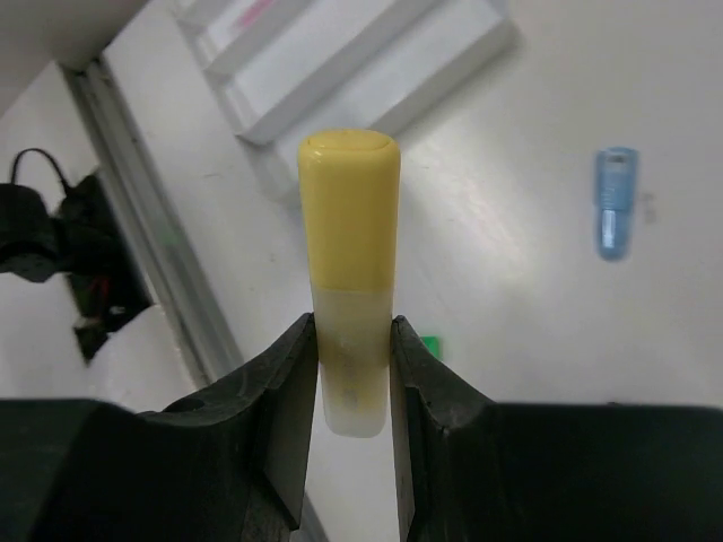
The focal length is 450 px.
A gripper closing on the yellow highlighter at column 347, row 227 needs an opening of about 2.2 centimetres.
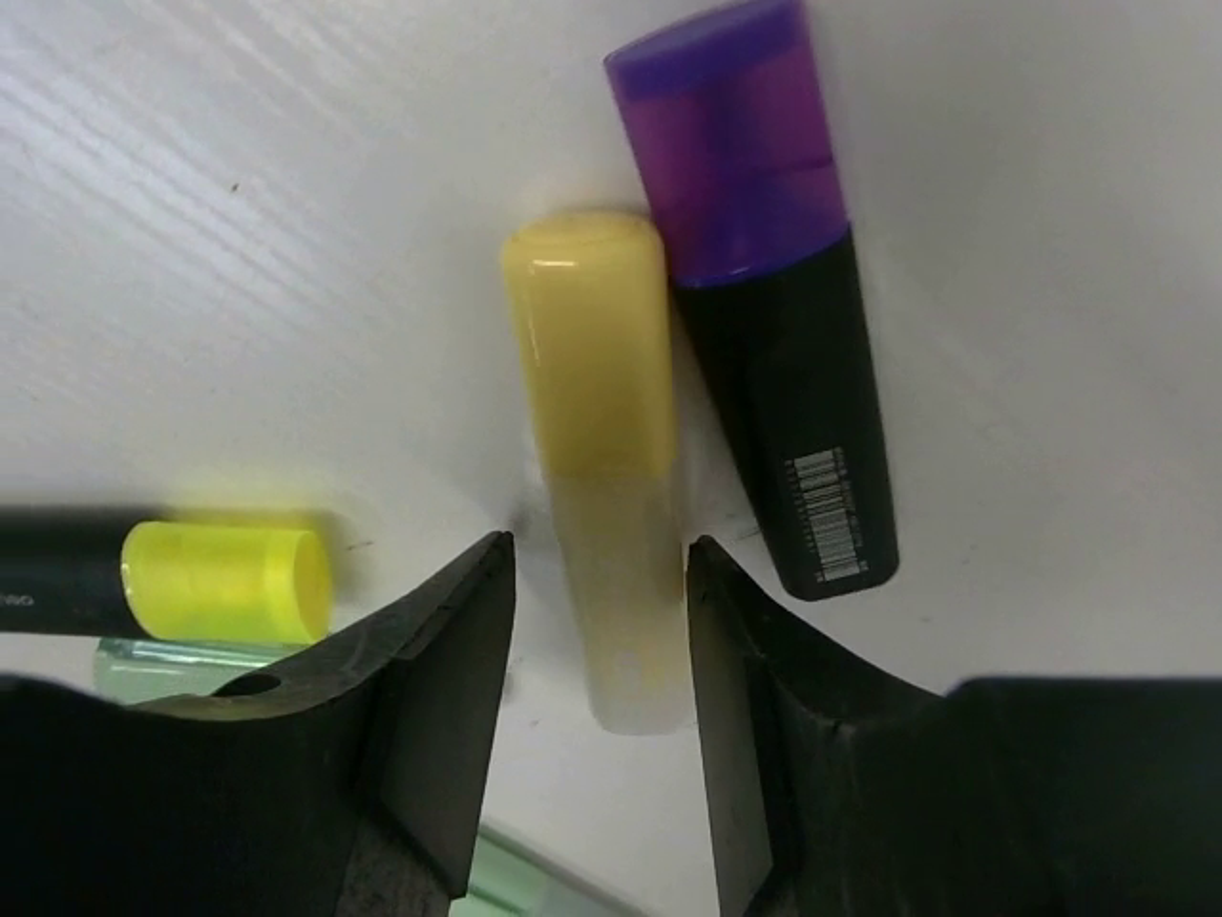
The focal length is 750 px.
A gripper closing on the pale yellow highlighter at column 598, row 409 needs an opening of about 2.3 centimetres.
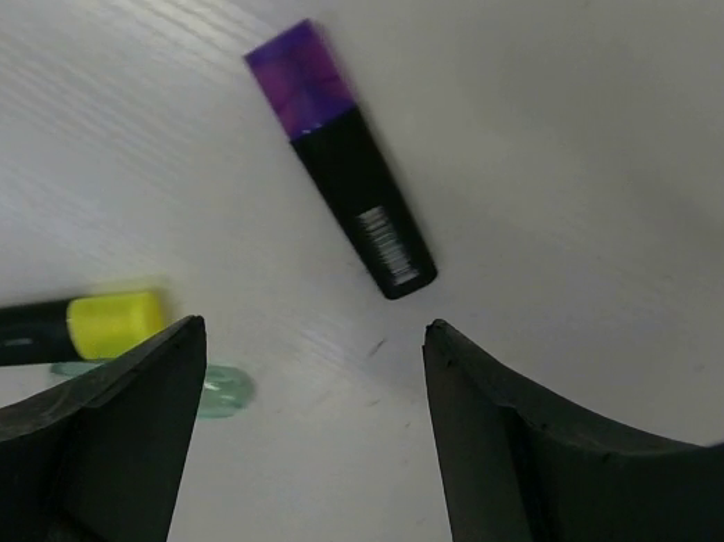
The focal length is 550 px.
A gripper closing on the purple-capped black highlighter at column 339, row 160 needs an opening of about 2.6 centimetres.
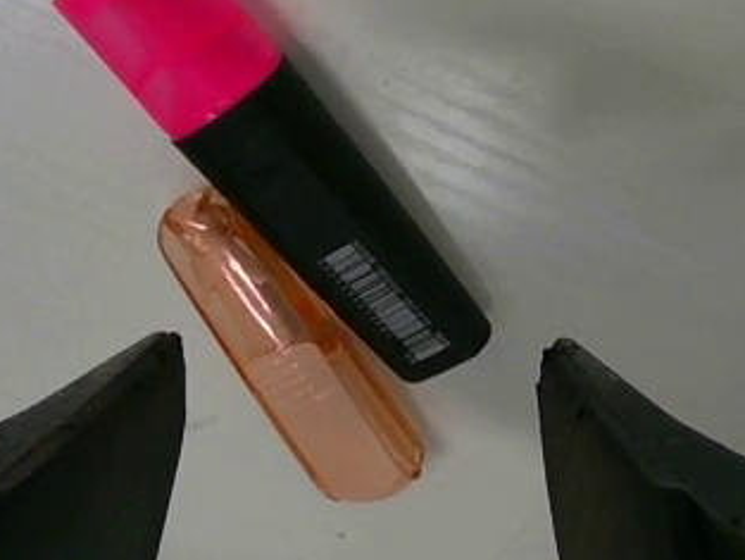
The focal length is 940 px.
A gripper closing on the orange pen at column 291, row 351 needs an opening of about 2.4 centimetres.
